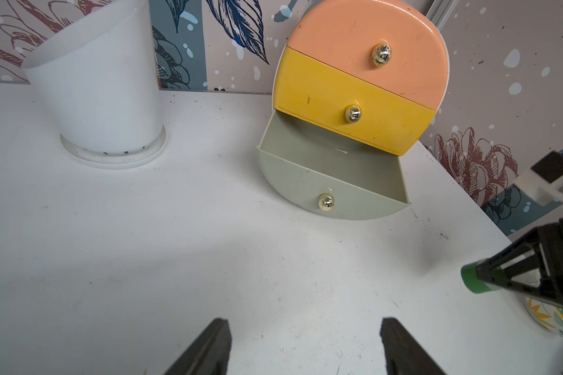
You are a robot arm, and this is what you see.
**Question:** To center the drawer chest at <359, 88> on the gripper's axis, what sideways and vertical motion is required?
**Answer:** right by 2.8in; up by 2.9in

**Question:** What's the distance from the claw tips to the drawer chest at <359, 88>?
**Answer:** 11.7in

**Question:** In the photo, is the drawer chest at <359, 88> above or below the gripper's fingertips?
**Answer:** above

